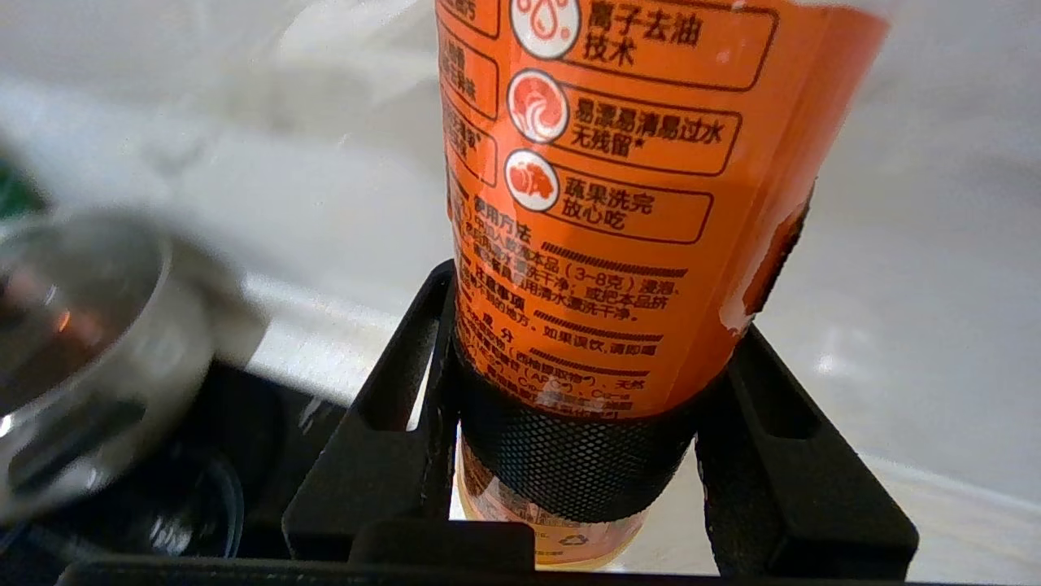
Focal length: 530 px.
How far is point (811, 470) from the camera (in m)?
0.068
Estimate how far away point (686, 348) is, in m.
0.067
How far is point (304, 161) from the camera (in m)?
0.364
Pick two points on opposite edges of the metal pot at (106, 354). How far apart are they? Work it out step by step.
Physical size ~ 22.3 cm
Opposite edges: (106, 214), (106, 484)
Apparent size = 484 - 214 = 270 px
